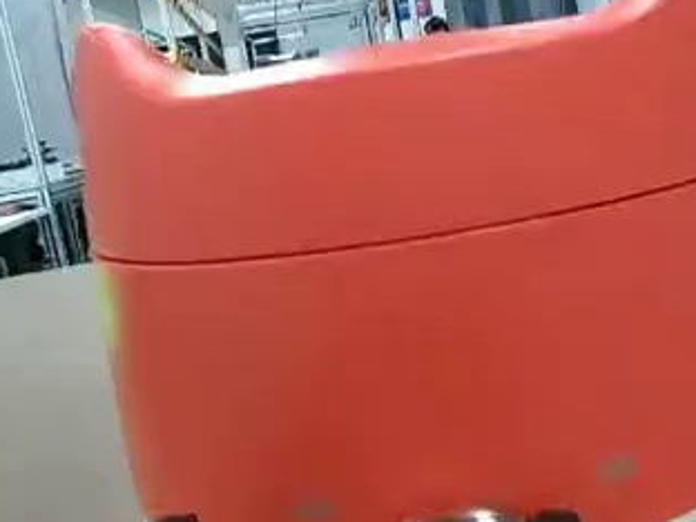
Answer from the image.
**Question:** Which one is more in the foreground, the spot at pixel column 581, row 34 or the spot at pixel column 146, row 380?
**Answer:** the spot at pixel column 581, row 34

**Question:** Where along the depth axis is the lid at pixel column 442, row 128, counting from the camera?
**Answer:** 142 millimeters

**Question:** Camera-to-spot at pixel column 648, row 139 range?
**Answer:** 145 millimeters

